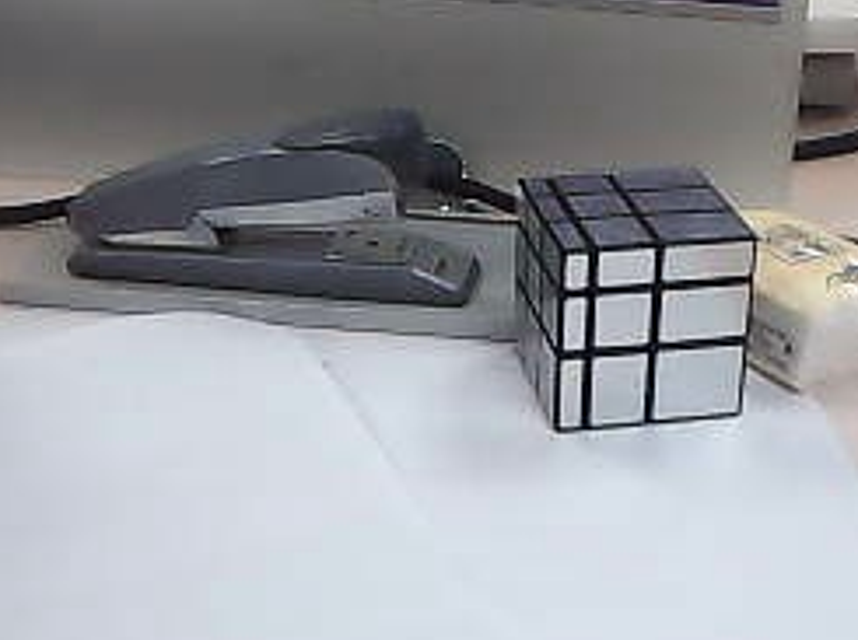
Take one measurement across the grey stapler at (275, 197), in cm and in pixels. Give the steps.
Physical size: about 5.1 cm
Endpoints: (269, 291), (280, 134)
Size in pixels = sqrt((280 - 269)^2 + (291 - 134)^2) = 157 px
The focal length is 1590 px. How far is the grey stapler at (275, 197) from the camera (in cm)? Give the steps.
Depth = focal length * physical size / size in pixels = 1590 * 5.1 / 157 = 51.6 cm
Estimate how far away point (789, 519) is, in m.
0.42
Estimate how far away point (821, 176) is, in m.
0.65
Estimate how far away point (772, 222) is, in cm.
52.5
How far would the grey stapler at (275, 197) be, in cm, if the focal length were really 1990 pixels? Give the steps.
Depth = focal length * physical size / size in pixels = 1990 * 5.1 / 157 = 64.6 cm
